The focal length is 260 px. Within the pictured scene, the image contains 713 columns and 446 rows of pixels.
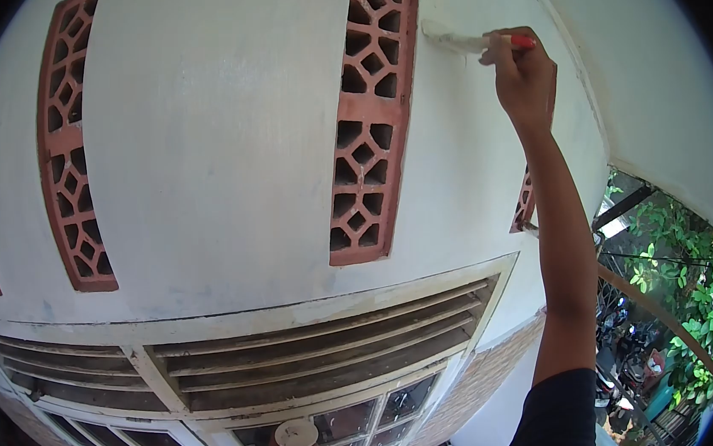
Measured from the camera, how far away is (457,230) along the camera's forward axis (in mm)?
480

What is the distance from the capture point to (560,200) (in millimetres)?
233

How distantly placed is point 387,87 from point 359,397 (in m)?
0.733

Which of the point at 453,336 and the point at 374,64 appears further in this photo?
the point at 453,336

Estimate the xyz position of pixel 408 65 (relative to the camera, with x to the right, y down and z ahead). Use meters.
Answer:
(0.077, -0.231, 0.329)

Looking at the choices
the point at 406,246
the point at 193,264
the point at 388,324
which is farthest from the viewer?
the point at 388,324

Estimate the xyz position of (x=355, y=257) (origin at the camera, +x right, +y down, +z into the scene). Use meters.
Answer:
(-0.002, 0.056, 0.425)

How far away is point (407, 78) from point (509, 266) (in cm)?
57.8

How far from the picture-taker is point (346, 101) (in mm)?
328

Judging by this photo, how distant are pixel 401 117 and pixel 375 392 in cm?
69.5

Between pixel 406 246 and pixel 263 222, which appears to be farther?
pixel 406 246

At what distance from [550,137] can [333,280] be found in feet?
1.203

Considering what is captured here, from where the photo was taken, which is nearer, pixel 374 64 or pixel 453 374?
pixel 374 64

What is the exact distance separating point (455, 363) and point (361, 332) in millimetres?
467

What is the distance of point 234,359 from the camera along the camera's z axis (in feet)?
1.474

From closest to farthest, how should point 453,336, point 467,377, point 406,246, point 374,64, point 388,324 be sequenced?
point 374,64, point 406,246, point 388,324, point 453,336, point 467,377

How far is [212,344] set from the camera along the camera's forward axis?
376mm

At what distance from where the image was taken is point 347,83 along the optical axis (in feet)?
1.049

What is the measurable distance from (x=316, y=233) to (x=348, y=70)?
0.229m

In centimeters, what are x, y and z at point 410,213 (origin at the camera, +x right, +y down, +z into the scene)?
(8.7, -1.6, 41.4)

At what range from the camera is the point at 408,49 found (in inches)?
12.52

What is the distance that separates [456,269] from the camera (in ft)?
1.742

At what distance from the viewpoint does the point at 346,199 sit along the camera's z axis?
1.285 feet
